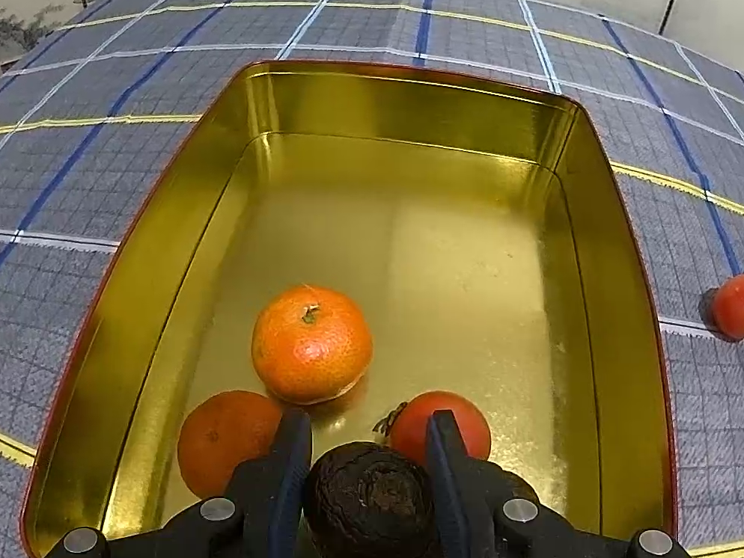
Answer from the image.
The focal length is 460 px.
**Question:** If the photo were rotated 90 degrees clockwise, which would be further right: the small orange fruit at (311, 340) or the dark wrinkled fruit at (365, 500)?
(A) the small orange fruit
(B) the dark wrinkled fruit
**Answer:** A

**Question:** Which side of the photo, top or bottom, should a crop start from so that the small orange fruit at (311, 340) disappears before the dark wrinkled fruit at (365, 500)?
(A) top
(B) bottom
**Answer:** A

